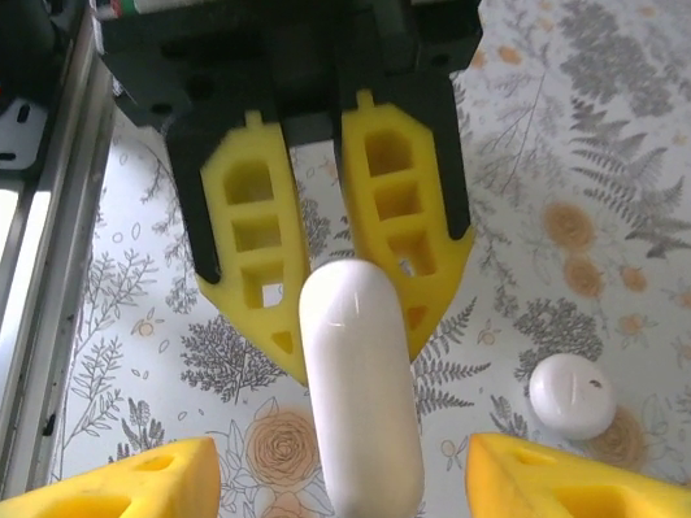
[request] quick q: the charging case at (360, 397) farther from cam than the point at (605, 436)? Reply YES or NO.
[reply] NO.
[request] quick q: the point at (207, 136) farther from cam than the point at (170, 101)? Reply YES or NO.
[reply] NO.
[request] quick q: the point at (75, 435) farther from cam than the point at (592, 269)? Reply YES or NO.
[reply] NO.
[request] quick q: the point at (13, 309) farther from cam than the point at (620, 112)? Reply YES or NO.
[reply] NO.
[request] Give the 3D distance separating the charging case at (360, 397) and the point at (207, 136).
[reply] Roughly 2.5 in.
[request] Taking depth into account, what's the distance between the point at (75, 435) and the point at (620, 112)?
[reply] Roughly 18.6 in.
